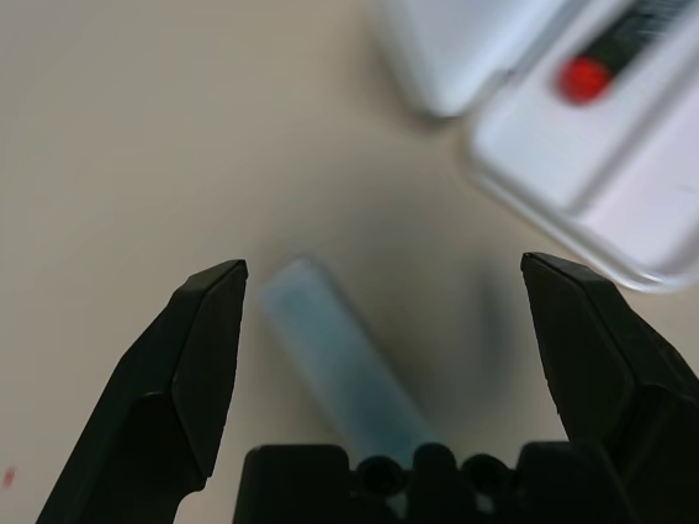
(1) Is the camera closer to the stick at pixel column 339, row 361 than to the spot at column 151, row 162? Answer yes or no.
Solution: Yes
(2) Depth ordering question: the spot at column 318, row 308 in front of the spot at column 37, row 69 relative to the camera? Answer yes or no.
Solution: Yes
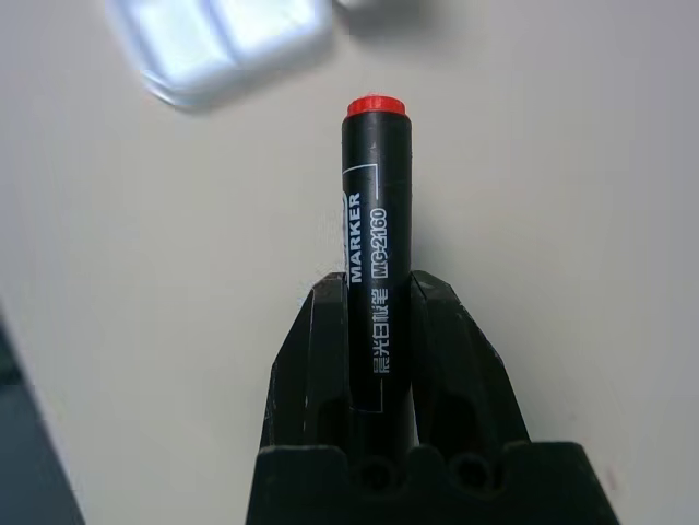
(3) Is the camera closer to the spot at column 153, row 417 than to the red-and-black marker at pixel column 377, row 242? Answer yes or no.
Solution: No
